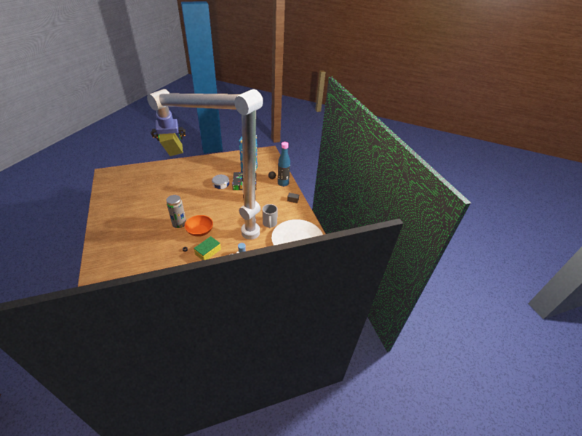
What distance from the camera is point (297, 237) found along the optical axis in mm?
1451

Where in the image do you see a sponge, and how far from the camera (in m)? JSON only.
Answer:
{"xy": [207, 248], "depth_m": 1.330}

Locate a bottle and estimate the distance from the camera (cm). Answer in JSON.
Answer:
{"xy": [284, 166], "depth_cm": 163.7}

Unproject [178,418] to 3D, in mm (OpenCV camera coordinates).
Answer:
(-440, 785, 1314)

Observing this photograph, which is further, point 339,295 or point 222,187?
point 222,187

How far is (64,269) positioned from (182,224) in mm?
1149

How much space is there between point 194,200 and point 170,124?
0.39 m

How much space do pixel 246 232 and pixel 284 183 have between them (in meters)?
0.41

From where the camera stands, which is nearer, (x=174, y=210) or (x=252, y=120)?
(x=252, y=120)

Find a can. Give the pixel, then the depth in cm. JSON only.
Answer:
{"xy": [220, 182], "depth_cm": 166.3}

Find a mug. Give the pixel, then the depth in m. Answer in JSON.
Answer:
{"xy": [270, 218], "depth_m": 1.434}

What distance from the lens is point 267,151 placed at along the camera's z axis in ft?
6.42

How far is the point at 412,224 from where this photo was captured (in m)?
1.37

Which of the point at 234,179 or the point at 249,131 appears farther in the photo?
the point at 234,179

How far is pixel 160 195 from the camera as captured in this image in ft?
5.30

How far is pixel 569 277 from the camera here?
178.9cm

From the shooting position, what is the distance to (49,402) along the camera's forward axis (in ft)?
5.01

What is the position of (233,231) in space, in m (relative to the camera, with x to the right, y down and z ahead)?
(-0.253, 0.059, 1.466)

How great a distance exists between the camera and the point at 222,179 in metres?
1.68

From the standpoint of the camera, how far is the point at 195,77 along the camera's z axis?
2.63 meters

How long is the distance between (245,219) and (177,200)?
0.29 meters
